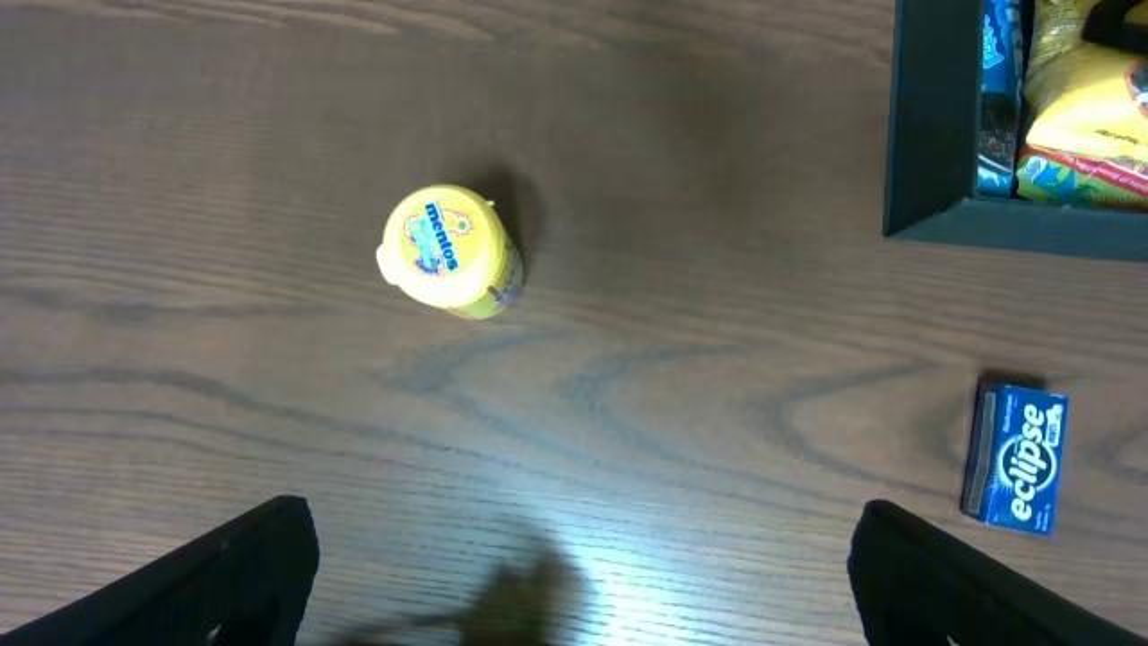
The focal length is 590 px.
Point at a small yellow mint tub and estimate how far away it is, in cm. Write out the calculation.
Location: (449, 253)
Edge pixels: (436, 305), (476, 194)
Span in pixels = sqrt((476 - 436)^2 + (305 - 194)^2) = 118 px
Physical span: about 5.4 cm
Depth = focal length * physical span / span in pixels = 590 * 5.4 / 118 = 27.0 cm
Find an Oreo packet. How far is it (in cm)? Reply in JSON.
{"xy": [1001, 56], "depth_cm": 30.7}
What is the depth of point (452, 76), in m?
0.367
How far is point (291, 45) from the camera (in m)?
0.372
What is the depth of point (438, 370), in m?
0.350
